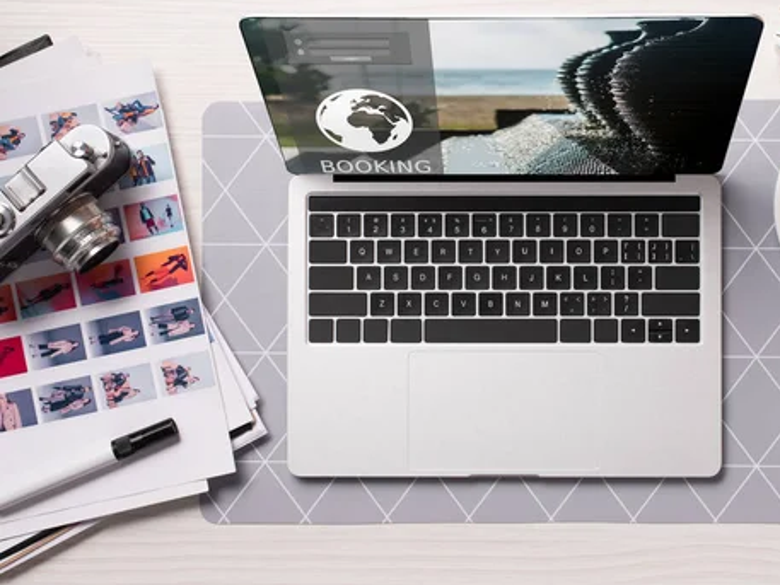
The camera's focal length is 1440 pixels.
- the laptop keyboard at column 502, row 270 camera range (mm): 1006
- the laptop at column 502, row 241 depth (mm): 1008
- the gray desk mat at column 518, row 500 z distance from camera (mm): 1021
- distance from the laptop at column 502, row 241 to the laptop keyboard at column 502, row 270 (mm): 21
